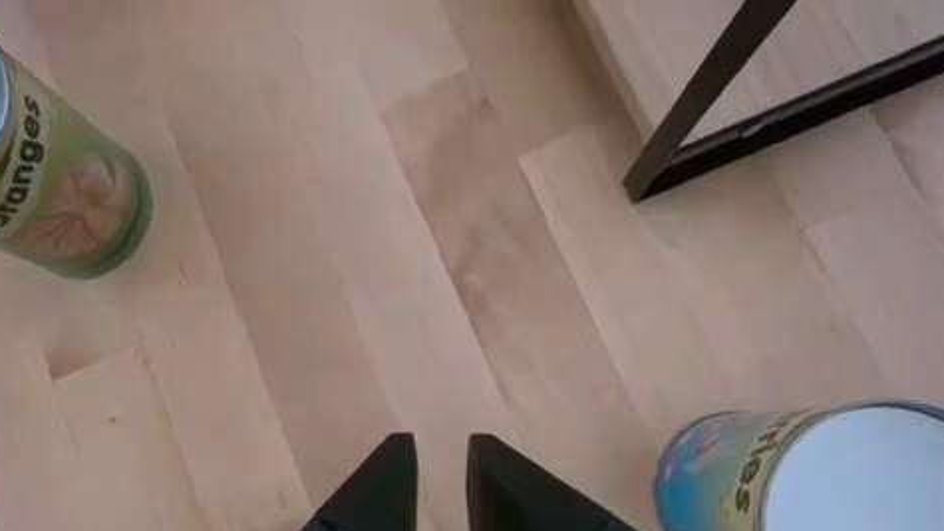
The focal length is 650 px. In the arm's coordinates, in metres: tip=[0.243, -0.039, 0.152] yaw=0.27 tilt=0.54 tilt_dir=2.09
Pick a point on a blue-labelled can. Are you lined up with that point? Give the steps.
Blue-labelled can: pixel (853, 520)
Where the gripper would land: (470, 464)
Error right in the image ≈ 0.099 m
Error up in the image ≈ -0.015 m
Image right, in the arm's axes = (cos(yaw), sin(yaw)) = (cos(0.27), sin(0.27)) = (0.964, 0.267)
Image up, in the arm's axes = (-sin(yaw), cos(yaw)) = (-0.267, 0.964)
Move = error right · image right + error up · image up = 0.099 · (0.964, 0.267) + (-0.015) · (-0.267, 0.964) = (0.099, 0.012) m
New position = tip + move = (0.243, -0.039) + (0.099, 0.012) = (0.342, -0.027) m
Distance to move = √(0.099² + 0.012²) = 0.100 m
Lined up (within 0.02 m)? 0.100 ≥ 0.02, so no
